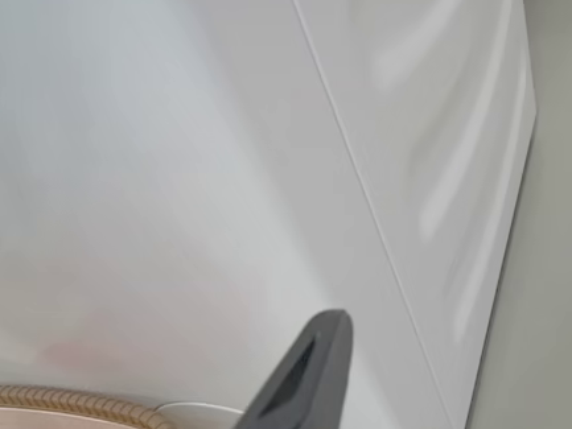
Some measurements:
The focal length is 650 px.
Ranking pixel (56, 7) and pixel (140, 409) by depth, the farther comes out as pixel (140, 409).
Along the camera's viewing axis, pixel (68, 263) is 11.7 in out.
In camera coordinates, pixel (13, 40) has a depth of 8.4 in.
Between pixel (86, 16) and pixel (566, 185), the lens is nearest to pixel (86, 16).
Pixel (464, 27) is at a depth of 15.8 in.
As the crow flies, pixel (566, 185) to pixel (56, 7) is 19.0 in.
